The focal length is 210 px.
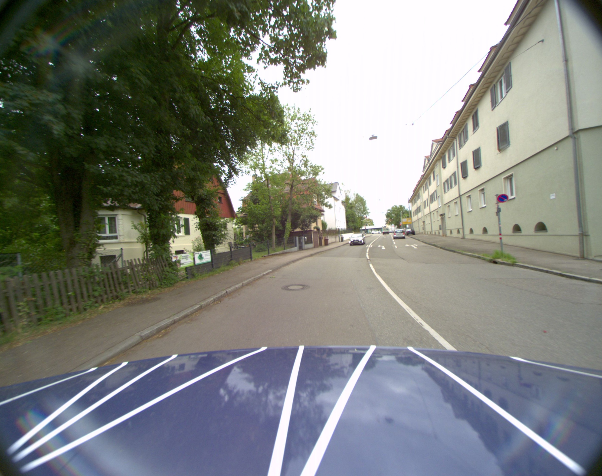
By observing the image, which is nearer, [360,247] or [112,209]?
[112,209]

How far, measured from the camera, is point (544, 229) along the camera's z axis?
34.2ft

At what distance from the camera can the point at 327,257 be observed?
15.8 meters

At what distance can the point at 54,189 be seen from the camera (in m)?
4.68

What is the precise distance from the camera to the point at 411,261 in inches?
473

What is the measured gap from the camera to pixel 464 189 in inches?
774

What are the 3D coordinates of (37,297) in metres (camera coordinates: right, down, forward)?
(-4.55, 0.97, 3.64)

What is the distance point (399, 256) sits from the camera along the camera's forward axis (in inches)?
565

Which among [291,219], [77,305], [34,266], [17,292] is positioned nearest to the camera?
[17,292]

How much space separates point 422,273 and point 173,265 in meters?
9.36

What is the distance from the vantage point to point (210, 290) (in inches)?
254

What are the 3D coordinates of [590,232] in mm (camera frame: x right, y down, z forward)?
(10563, -307, 7756)

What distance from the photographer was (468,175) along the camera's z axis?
18.3 metres

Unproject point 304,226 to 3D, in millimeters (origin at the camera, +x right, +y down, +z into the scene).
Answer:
(296, -1564, 24480)

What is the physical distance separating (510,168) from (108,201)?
18169mm

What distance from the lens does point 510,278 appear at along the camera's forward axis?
7.29m

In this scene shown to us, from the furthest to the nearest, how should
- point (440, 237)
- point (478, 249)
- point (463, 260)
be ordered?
point (440, 237), point (478, 249), point (463, 260)

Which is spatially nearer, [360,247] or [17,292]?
[17,292]

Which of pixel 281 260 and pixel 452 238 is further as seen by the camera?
pixel 452 238

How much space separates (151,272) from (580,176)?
15364mm

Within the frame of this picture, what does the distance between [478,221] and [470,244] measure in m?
2.33

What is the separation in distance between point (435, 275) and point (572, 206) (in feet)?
20.4

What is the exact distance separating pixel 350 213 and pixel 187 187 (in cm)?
4926
